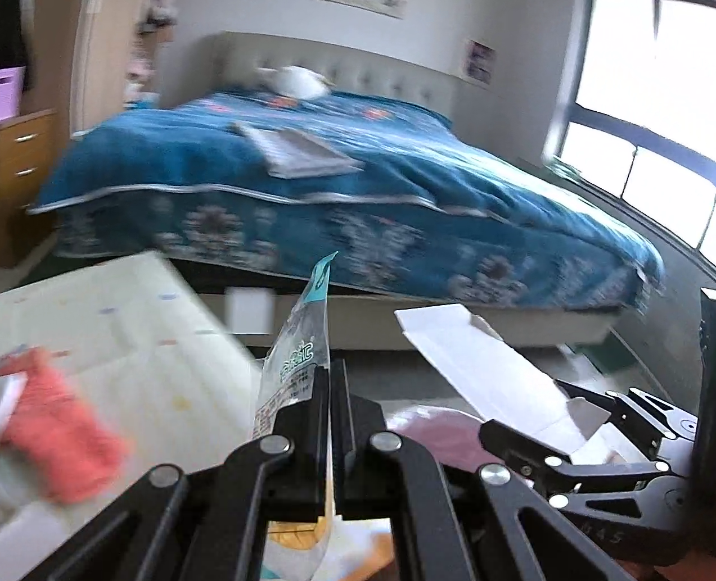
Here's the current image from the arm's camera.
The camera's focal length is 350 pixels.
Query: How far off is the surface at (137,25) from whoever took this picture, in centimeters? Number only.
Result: 118
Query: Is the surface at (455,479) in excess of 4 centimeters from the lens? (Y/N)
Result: Y
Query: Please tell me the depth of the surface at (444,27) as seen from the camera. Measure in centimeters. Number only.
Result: 211
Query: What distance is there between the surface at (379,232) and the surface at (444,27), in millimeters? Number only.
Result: 2581
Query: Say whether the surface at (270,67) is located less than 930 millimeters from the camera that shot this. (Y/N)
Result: N
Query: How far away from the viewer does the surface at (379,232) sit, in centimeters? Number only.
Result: 61
